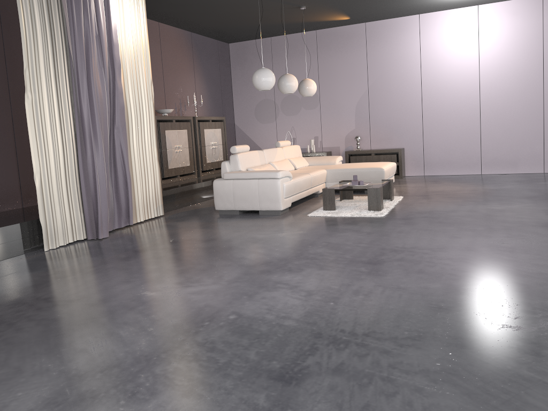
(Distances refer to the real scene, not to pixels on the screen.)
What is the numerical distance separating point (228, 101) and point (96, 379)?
867 centimetres

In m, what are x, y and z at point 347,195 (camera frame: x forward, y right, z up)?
(6.55, 1.01, -0.19)

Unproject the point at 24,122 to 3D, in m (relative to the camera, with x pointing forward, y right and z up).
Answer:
(5.67, -2.99, 0.72)

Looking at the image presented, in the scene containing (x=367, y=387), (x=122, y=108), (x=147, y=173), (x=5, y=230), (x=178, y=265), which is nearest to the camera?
(x=367, y=387)

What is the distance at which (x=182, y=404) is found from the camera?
1.77 metres

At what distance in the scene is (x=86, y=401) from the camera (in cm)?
184

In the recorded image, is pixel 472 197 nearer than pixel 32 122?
No

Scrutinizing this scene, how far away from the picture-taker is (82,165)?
4.84 m

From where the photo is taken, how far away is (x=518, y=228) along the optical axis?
4237 mm

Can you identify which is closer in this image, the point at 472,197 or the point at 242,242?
the point at 242,242

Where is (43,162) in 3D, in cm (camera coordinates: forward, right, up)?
(454, -221, 19)

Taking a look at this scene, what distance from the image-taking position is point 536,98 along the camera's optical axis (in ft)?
26.8

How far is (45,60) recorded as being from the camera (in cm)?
455

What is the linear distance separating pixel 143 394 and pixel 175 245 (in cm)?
262

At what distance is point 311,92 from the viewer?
304 inches

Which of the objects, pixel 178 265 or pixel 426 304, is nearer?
pixel 426 304

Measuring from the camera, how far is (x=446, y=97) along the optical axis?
8.73 metres

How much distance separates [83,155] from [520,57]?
7308 mm

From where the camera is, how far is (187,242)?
4561 millimetres

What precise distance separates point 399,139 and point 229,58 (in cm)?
407

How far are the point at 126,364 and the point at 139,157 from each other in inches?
157

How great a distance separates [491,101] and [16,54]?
7472mm

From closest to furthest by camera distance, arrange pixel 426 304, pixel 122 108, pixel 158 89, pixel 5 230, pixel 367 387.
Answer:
pixel 367 387, pixel 426 304, pixel 5 230, pixel 122 108, pixel 158 89
